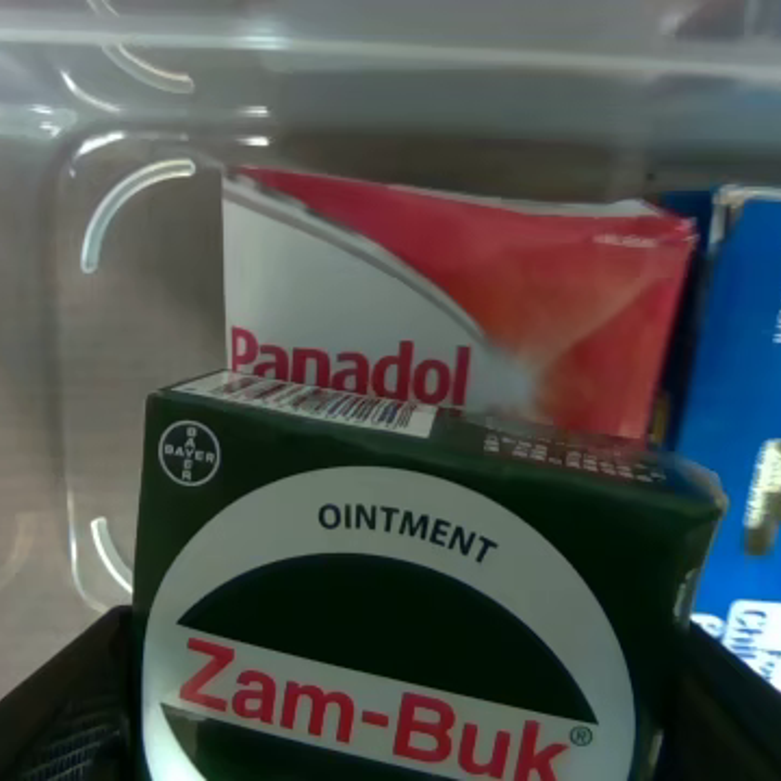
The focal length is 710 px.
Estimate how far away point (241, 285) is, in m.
0.099
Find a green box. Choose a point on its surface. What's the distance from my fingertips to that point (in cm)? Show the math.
Where the fingertips would meet: pixel (361, 641), depth ≈ 9.5 cm
Green box: pixel (417, 565), depth ≈ 7.3 cm
Ahead = object depth - fingertip depth = 7.3 - 9.5 = -2.2 cm
Right of the fingertips ≈ 0.6 cm
Down from the fingertips ≈ -1.6 cm
Straight-line distance = √(ahead² + right² + down²) = √((-2.2)² + 0.6² + (-1.6)²) = 2.8 cm
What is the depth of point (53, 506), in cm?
15.7
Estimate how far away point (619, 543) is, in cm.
6.9
